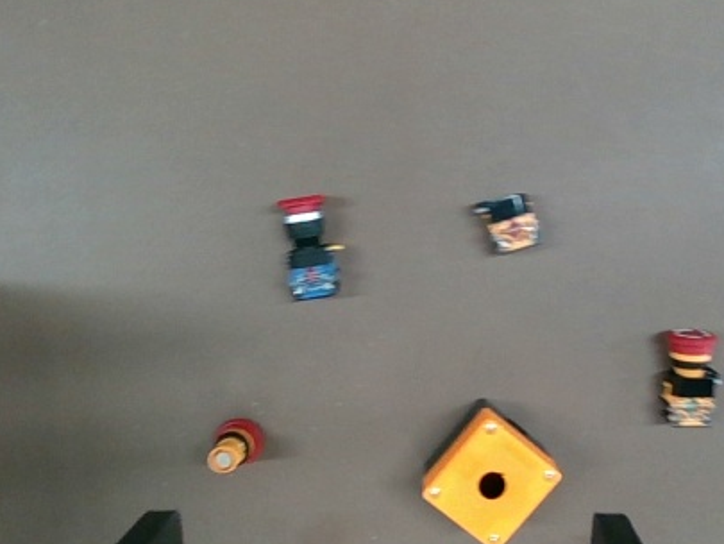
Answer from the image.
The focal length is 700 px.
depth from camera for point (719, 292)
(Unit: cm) Around 53.3 cm.
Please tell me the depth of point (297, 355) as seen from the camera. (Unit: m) Around 0.570 m.
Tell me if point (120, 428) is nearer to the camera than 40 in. Yes.
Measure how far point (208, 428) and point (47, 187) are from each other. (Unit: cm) Around 22.9 cm.
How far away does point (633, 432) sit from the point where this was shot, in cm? Around 54.8 cm.
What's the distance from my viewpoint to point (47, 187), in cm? Around 57.8 cm.
